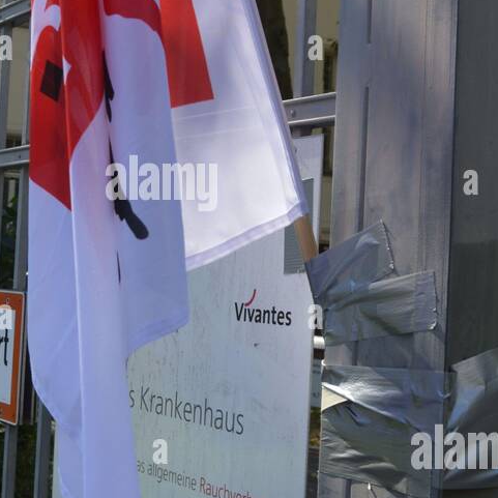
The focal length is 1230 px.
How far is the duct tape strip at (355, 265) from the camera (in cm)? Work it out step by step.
Edge pixels: (310, 289), (390, 248)
True span ≈ 13.5 cm
Span in the image = √((390 − 310)² + (289 − 248)²) = 90 px
Distance from the camera = focal length × true span ÷ span in the image = 1230 × 13.5 ÷ 90 = 184.5 cm
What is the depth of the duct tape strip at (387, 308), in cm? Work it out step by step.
Edge pixels: (323, 315), (437, 302)
True span ≈ 16.6 cm
Span in the image = √((437 − 323)² + (315 − 302)²) = 115 px
Distance from the camera = focal length × true span ÷ span in the image = 1230 × 16.6 ÷ 115 = 177.5 cm
